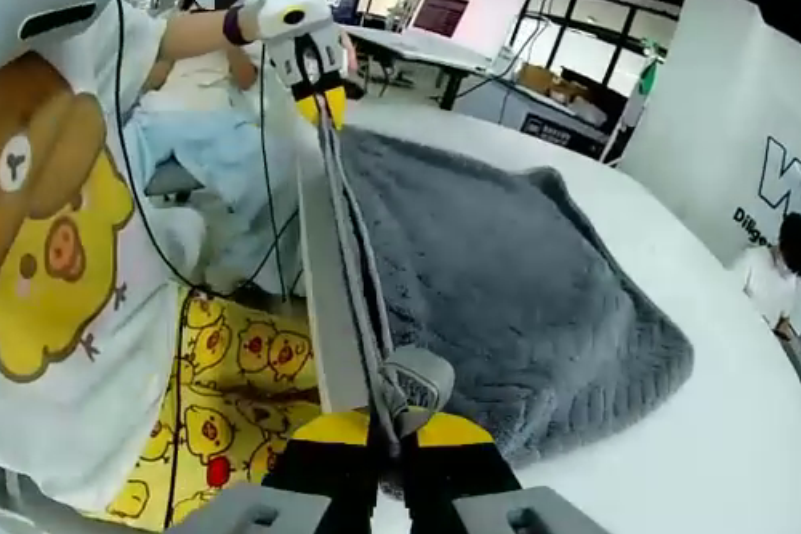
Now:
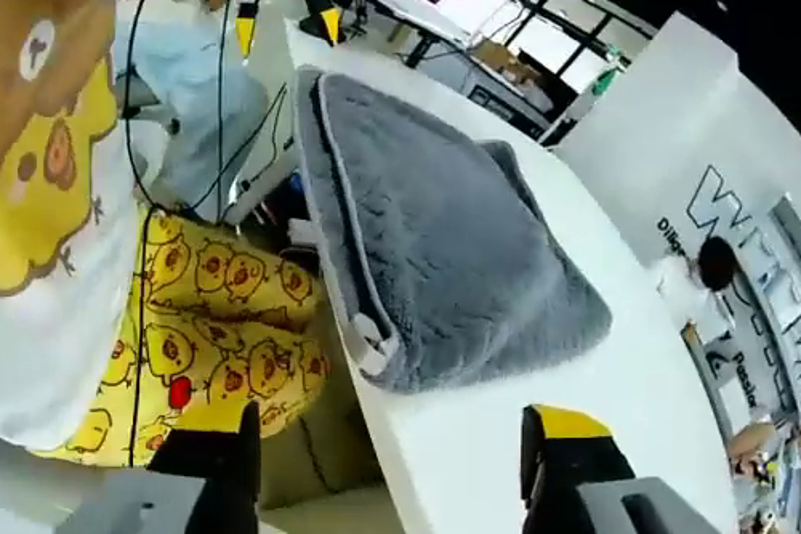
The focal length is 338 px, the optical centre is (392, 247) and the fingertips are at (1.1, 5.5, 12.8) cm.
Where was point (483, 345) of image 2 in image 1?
[516, 424]
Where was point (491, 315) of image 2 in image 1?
[531, 382]
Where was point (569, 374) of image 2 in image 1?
[640, 437]
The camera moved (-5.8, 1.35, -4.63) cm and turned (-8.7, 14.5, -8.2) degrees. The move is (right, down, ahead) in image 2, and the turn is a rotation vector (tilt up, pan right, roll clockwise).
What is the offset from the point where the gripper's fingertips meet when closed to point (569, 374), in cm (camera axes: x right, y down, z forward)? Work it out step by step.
In image 1: (640, 437)
Lens distortion: too large to triangulate
Depth by eye ≈ 29.2 cm
Right of the camera ≈ 18.0 cm
Down from the camera ≈ 12.9 cm
From the fingertips = (right, down, depth) - fingertips = (18.0, 12.9, 29.2) - (1.1, 5.5, 12.8) = (16.9, 7.4, 16.4) cm
Between the fingers? no
